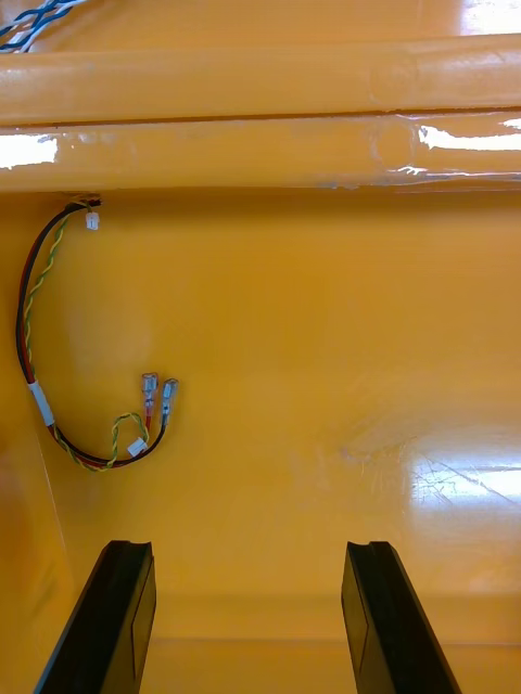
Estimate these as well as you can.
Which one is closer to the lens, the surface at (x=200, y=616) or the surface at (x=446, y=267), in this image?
The surface at (x=446, y=267)
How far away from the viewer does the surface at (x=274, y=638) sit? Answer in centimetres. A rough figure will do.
27 cm
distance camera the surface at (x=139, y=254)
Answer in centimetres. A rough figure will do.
18 cm
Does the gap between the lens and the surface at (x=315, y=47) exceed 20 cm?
No
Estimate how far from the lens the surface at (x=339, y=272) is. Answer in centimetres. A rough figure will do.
18 cm
